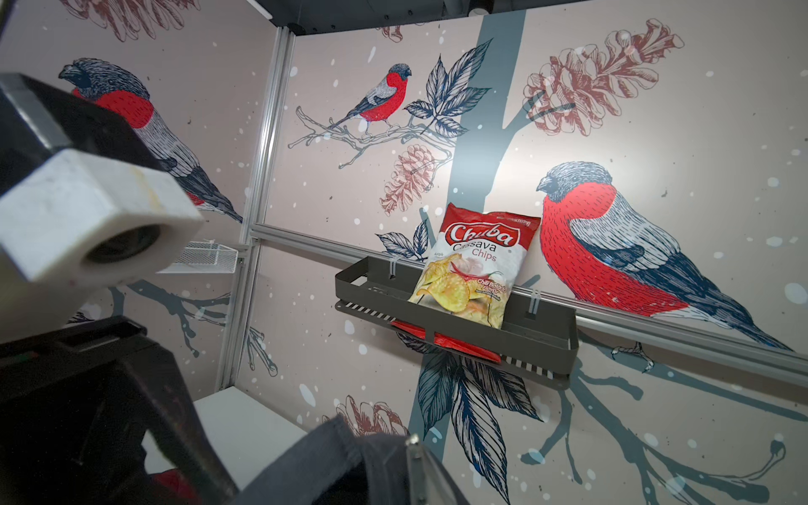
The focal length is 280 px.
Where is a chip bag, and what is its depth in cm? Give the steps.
Location: (478, 253)
Edge pixels: (435, 244), (516, 275)
Span in the image = sqrt((516 - 435)**2 + (275 - 244)**2) = 87 px
Real span ~ 15.8 cm
Distance from the camera = focal length * real span / span in the image = 280 * 15.8 / 87 = 50.9 cm
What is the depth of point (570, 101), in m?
0.53
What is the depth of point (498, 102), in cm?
58.6
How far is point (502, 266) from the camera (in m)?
0.47
